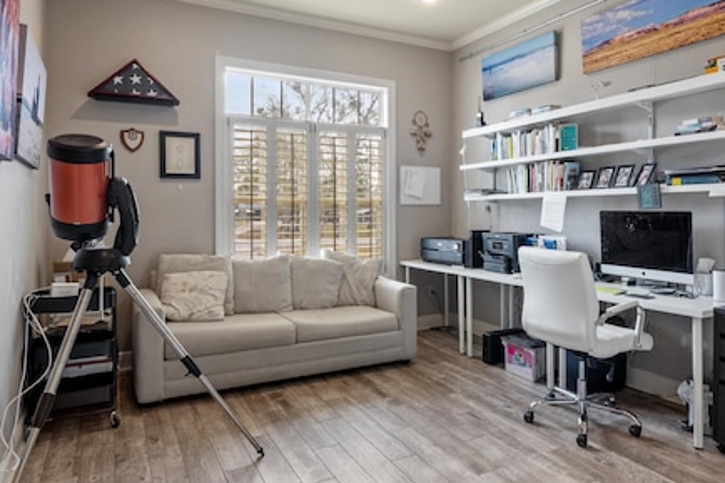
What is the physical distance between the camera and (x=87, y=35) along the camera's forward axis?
3.91 meters

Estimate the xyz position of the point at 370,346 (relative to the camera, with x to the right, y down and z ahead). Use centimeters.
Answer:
(6, 80, 396)

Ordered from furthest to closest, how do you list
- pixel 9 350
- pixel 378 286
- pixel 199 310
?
pixel 378 286, pixel 199 310, pixel 9 350

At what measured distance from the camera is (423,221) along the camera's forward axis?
5.28 m

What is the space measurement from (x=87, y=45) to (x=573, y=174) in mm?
3693

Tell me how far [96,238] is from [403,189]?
3339 millimetres

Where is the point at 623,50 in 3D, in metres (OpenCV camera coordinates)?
(1.82, -1.33, 3.51)

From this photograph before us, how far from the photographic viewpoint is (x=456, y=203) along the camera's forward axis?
538 centimetres

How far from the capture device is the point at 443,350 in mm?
4534

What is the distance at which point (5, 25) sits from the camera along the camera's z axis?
220 cm

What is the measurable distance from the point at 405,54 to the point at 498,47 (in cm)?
93

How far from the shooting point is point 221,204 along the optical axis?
4.35 metres

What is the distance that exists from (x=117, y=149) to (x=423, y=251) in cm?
272

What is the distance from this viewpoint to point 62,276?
10.8 feet

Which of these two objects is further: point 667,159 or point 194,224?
point 194,224

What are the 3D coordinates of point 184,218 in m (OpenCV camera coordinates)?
(-1.42, -0.19, 4.26)

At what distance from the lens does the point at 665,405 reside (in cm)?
319

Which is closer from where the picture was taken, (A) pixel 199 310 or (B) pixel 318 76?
(A) pixel 199 310

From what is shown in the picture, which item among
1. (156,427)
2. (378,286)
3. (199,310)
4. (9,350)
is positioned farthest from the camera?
(378,286)

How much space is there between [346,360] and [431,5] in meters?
2.99

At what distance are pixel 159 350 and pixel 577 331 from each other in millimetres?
2474

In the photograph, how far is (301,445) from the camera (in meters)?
2.77

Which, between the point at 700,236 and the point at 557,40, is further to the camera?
the point at 557,40
